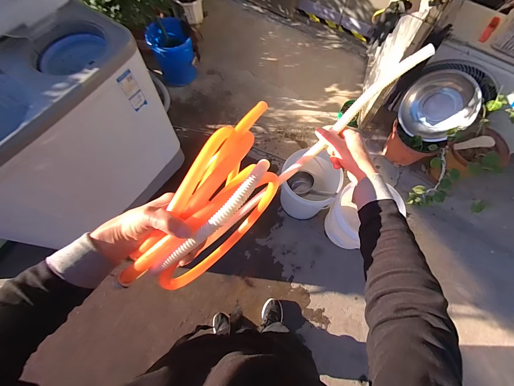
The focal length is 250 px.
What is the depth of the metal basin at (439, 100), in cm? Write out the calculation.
Opposite edges: (399, 106), (481, 106)
Actual size: about 45.0 cm
Size in the image = 481 - 399 = 82 px
Distance = focal length * actual size / size in the image = 250 * 45.0 / 82 = 137.2 cm
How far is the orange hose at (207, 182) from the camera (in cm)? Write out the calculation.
Opposite edges: (261, 101), (142, 275)
Actual size: about 38.8 cm
Size in the image = sqrt((261 - 142)^2 + (275 - 101)^2) = 211 px
Distance = focal length * actual size / size in the image = 250 * 38.8 / 211 = 46.0 cm
